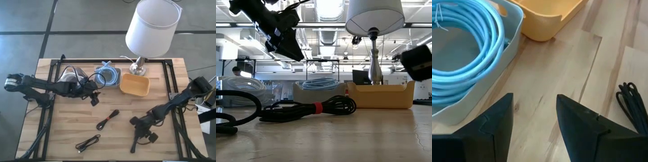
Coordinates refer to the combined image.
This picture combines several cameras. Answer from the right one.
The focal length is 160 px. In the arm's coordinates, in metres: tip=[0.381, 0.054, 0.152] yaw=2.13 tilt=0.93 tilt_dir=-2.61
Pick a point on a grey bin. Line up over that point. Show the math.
Grey bin: pixel (476, 92)
Where the gripper would land: (524, 142)
Offset right in the image ≈ -0.067 m
Offset up in the image ≈ 0.056 m
Image right, in the arm's axes = (cos(yaw), sin(yaw)) = (cos(2.13), sin(2.13)) = (-0.531, 0.848)
Image up, in the arm's axes = (-sin(yaw), cos(yaw)) = (-0.848, -0.531)
Move = offset right × image right + offset up × image up = -0.067 × (-0.531, 0.848) + 0.056 × (-0.848, -0.531) = (-0.012, -0.087) m
Target = tip + move = (0.381, 0.054) + (-0.012, -0.087) = (0.369, -0.033) m
Length of the move = √((-0.012)² + (-0.087)²) = 0.088 m
Lined up already (within 0.02 m)? 0.088 ≥ 0.02, so no
